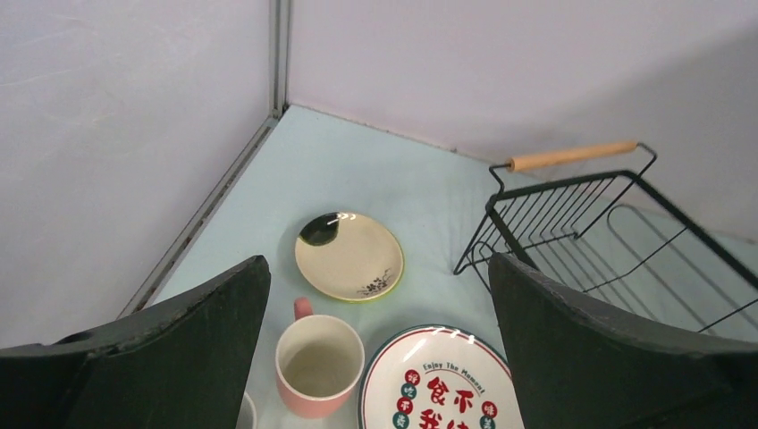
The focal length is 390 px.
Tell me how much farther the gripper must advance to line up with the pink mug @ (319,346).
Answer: roughly 0.070 m
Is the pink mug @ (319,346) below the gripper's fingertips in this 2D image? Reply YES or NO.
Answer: YES
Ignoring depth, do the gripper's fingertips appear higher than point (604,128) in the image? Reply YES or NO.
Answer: NO
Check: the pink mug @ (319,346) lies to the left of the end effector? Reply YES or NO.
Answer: YES
